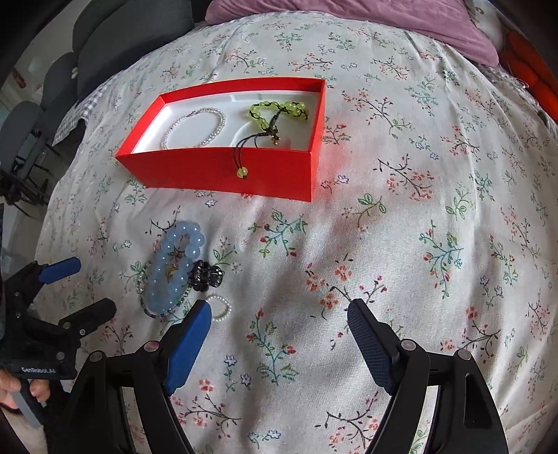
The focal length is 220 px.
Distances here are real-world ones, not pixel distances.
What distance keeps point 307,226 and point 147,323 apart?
156 mm

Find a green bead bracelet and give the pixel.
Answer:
[275,108]

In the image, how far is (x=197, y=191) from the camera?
0.180 metres

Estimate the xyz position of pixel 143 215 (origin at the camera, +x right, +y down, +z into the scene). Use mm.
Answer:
(-137, -31, 183)

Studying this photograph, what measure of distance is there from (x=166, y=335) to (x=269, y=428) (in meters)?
0.101

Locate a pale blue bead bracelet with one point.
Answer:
(177, 264)

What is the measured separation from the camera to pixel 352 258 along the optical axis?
13.9cm

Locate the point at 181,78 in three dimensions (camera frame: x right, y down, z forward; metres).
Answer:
(-0.174, -0.294, 0.263)

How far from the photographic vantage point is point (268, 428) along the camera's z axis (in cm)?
10.8

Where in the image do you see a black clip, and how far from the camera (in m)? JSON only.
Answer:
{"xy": [206, 276], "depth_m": 0.147}

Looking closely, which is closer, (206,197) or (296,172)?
(296,172)

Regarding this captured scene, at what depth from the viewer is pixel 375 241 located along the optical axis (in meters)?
0.139

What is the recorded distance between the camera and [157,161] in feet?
0.474

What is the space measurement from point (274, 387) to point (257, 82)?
0.241 meters

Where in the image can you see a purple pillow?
(365, 17)

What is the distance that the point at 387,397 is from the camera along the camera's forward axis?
10.5 cm

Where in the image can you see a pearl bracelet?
[195,129]

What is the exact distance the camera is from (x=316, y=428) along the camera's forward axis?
0.342ft

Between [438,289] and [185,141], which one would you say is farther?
[185,141]

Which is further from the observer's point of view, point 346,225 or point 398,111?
point 398,111

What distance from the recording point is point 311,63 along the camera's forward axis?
21.2 centimetres

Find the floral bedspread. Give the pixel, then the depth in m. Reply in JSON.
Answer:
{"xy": [435, 209], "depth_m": 0.138}

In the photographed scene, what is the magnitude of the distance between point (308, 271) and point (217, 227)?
79mm
